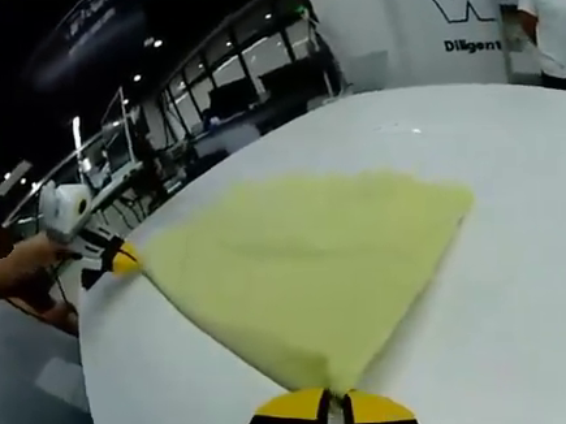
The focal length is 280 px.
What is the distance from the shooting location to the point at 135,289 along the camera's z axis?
333mm

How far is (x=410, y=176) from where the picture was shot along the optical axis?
27.5 centimetres

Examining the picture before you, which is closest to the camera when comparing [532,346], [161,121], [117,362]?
[532,346]

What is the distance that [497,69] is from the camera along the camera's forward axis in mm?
1602

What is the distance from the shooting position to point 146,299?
292mm

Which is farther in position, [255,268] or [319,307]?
[255,268]

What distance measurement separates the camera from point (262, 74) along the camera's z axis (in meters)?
3.876

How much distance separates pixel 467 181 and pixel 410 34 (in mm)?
2579

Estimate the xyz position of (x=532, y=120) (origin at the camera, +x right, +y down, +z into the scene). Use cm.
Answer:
(41.8, -19.5, 31.7)

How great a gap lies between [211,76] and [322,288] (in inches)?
211.02

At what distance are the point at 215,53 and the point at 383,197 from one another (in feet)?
16.840

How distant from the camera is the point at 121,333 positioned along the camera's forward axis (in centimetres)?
25.6

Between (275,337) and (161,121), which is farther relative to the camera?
(161,121)

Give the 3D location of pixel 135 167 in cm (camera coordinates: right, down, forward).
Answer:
(-41.2, -14.1, 68.6)

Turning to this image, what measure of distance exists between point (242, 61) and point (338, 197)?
456.8cm

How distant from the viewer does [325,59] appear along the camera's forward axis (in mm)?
2308

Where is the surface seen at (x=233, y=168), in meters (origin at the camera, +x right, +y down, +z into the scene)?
(-0.122, -0.109, 0.665)

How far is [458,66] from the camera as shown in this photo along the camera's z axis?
1.858m

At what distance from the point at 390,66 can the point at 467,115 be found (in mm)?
1921

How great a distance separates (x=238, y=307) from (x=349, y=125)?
1.703ft

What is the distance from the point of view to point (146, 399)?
0.159 metres

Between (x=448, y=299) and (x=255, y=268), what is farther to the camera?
(x=255, y=268)

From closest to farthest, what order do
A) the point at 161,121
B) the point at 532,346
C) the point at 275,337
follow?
the point at 532,346
the point at 275,337
the point at 161,121
